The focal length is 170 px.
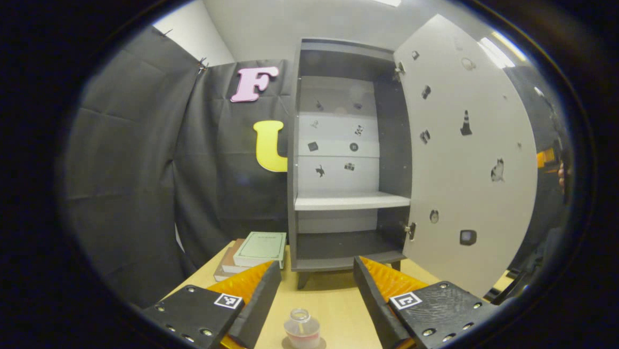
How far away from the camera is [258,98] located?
0.937 metres

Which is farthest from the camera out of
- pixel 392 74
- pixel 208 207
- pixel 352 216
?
pixel 208 207

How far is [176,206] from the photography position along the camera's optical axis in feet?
2.534

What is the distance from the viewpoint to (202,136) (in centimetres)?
85.8

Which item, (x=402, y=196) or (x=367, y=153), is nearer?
(x=402, y=196)

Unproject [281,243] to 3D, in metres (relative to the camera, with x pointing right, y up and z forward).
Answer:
(-0.117, -0.319, 0.640)

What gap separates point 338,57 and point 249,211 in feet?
3.054

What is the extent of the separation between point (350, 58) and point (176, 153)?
1080 mm

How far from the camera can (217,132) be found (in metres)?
0.881

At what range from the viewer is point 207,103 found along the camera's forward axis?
2.903ft

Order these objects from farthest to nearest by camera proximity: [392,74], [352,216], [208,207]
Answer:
[208,207] > [352,216] > [392,74]

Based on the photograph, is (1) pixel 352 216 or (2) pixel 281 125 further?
(2) pixel 281 125

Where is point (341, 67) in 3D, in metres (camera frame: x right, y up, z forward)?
(0.131, 0.527, 0.590)

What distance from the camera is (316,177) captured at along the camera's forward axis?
73.0 centimetres

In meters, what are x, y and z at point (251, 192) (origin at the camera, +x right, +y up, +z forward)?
(-0.312, -0.111, 0.873)

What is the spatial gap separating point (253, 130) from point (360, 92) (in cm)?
62.5

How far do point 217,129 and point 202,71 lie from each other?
2.186 ft

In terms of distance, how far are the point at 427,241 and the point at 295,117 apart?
0.522 meters

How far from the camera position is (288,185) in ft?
1.374

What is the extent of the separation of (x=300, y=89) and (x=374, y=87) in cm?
37.6

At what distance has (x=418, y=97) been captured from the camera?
378mm

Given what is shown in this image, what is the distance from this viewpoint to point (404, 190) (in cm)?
50.7

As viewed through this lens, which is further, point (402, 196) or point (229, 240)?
point (229, 240)
